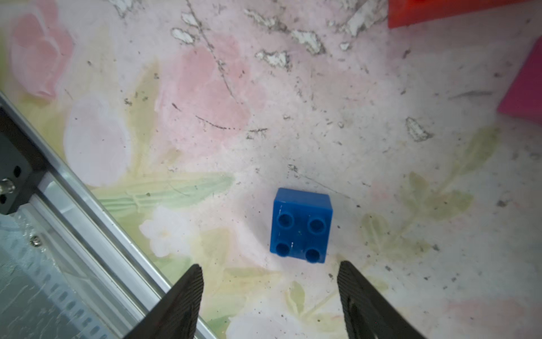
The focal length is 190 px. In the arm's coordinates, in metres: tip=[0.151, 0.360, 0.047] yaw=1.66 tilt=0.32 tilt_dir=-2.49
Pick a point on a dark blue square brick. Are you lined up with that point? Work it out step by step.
Dark blue square brick: at (301, 225)
Spot straight below the gripper: (273, 258)
Gap right in the image ≈ 0.015 m
Gap up in the image ≈ 0.020 m
Image right, in the arm's axes = (cos(yaw), sin(yaw)) = (cos(1.66), sin(1.66)) = (-0.089, 0.996)
Image up, in the arm's axes = (-sin(yaw), cos(yaw)) = (-0.996, -0.089)
Move = gap right · image right + gap up · image up = 0.015 · (-0.089, 0.996) + 0.020 · (-0.996, -0.089) = (-0.021, 0.013) m
New position = tip + move = (0.151, 0.360) + (-0.021, 0.013) = (0.130, 0.373) m
Distance to move = √((-0.021)² + 0.013²) = 0.025 m
Lined up (within 0.02 m)? 0.025 ≥ 0.02, so no
